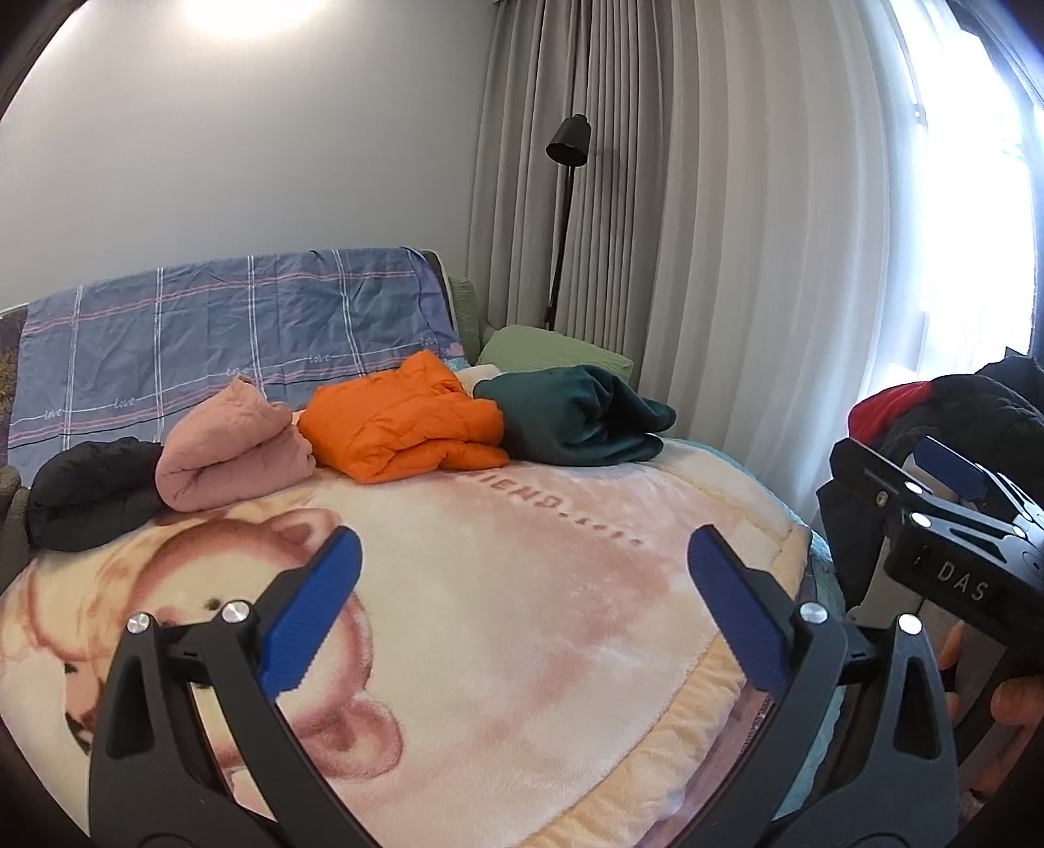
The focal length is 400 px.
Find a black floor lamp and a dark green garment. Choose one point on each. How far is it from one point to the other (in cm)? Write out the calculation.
Black floor lamp: at (568, 144), depth ≈ 93.2 cm
Dark green garment: at (575, 418), depth ≈ 52.8 cm
Offset across the image ≈ 76.3 cm
Depth offset = 93.2 - 52.8 = 40.4 cm
Distance = sqrt(offset across the image^2 + depth offset^2) = sqrt(76.3^2 + 40.4^2) = 86.3 cm
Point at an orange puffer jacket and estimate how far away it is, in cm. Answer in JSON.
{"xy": [399, 424], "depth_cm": 49.4}
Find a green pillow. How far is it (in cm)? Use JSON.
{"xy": [555, 349], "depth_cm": 120.4}
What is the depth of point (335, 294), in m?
1.118
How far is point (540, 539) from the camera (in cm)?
41.8
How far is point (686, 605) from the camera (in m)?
0.333
